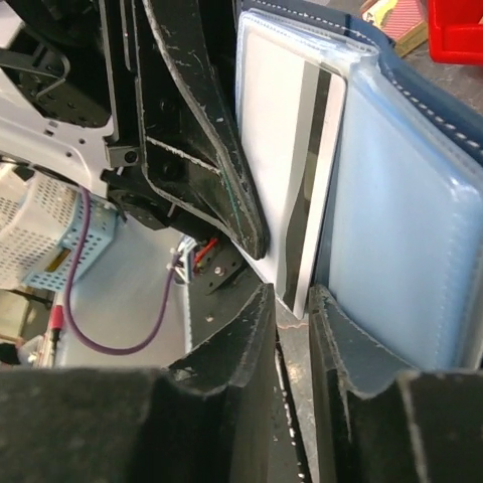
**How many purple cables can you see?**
There is one purple cable.

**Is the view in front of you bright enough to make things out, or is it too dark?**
It is bright enough to make things out clearly.

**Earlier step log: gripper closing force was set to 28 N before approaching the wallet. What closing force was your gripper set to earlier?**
Your gripper's closing force was set to 28 N.

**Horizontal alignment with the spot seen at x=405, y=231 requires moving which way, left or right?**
My answer: right.

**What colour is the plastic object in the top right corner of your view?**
Red

